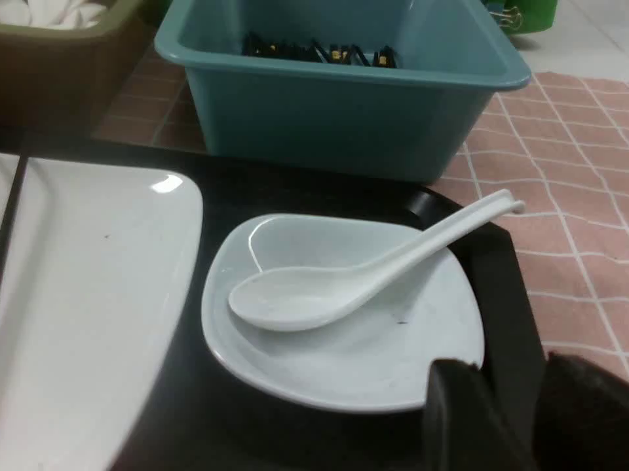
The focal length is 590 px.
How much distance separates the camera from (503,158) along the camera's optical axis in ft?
1.592

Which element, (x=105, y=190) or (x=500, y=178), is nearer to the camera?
(x=105, y=190)

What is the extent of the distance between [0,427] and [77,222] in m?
0.133

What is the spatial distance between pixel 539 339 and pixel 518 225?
12.9 cm

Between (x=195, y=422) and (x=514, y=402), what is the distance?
0.144 metres

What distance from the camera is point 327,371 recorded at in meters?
0.281

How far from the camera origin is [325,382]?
27.6cm

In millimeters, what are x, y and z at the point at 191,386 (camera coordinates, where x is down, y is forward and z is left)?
(69, 270, 56)

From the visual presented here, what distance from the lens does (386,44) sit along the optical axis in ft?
2.035

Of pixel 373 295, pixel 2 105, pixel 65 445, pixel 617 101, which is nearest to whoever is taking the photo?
pixel 65 445

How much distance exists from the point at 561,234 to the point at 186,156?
10.26 inches

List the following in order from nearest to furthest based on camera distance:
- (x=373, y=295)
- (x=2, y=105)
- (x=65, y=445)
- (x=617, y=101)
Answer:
1. (x=65, y=445)
2. (x=373, y=295)
3. (x=2, y=105)
4. (x=617, y=101)

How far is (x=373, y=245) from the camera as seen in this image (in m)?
0.327

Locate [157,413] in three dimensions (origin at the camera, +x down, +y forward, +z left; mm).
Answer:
(78, 258, 69)

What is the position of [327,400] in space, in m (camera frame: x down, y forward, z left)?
(0.068, 0.242, -0.005)

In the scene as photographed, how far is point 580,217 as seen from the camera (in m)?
0.430

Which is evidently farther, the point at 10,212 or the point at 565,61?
the point at 565,61

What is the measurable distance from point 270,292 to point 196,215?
66 mm

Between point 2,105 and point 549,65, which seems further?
point 549,65

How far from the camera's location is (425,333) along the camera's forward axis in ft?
0.978

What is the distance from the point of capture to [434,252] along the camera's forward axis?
319 millimetres

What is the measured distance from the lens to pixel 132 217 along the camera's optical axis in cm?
34.5

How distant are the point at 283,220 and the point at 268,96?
0.291 feet
